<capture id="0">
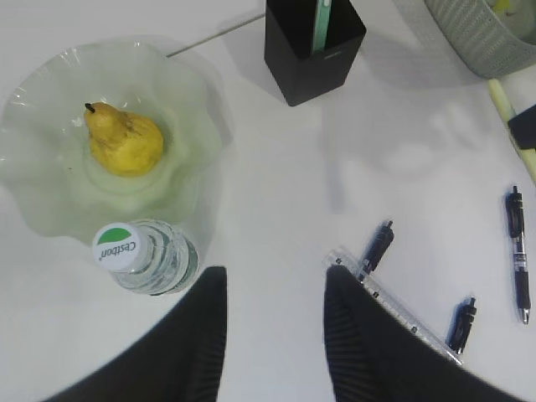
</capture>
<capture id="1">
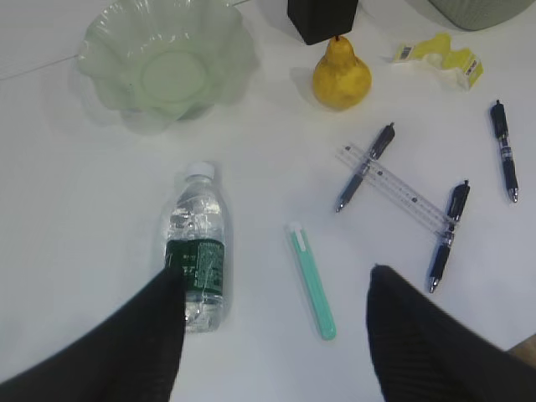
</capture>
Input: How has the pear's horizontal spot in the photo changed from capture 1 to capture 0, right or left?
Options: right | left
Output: left
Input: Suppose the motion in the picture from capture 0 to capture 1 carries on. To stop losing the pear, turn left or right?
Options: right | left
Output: right
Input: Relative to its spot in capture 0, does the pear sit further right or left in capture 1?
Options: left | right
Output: right
